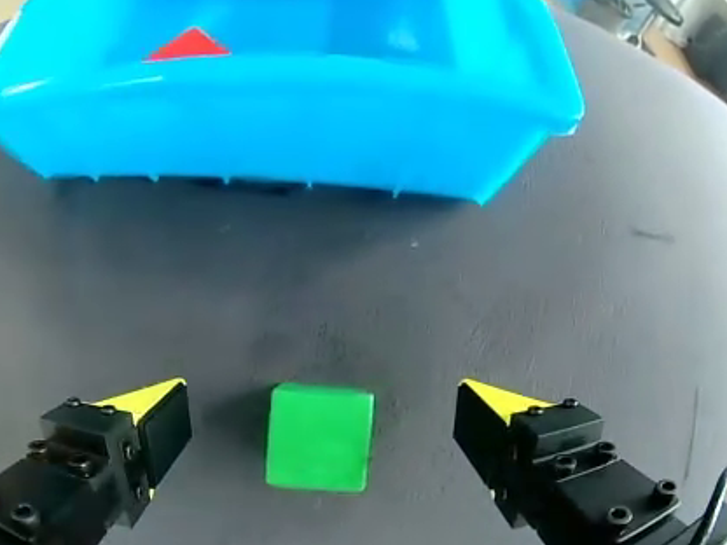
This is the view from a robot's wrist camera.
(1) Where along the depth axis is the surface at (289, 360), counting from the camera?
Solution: 5.1in.
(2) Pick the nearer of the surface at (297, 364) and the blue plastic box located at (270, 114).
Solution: The blue plastic box located at (270, 114).
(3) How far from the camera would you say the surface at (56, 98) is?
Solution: 2.9in.
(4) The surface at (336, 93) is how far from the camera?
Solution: 3.3in.
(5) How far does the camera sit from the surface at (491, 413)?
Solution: 3.6in.
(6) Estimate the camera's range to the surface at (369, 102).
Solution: 3.6in.
